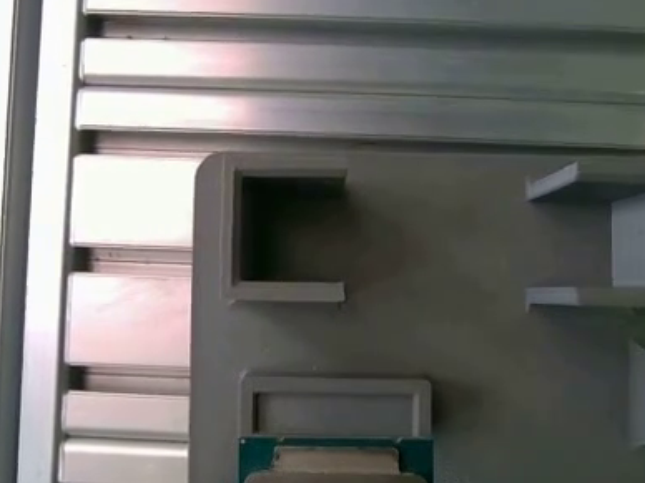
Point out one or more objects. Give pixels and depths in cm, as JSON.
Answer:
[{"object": "plate", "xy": [482, 352], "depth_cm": 21.2}]

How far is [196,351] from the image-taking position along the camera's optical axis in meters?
0.210

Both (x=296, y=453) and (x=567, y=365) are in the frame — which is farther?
(x=567, y=365)

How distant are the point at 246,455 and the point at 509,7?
169mm

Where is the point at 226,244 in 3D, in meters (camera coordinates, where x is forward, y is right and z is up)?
(0.173, -0.025, -0.001)

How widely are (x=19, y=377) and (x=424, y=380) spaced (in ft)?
0.443

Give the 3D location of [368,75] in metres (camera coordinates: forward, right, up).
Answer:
(0.225, 0.015, 0.056)

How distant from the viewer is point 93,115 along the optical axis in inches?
8.74

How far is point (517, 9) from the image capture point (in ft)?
0.744

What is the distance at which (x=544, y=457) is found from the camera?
0.211 metres

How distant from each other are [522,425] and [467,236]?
6.3 cm

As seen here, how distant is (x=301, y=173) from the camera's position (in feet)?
0.583

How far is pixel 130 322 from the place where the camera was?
0.218 m

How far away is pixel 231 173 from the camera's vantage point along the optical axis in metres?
0.174

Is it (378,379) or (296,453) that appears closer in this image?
(296,453)

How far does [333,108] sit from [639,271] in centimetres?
10.8

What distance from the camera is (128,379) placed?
219 mm
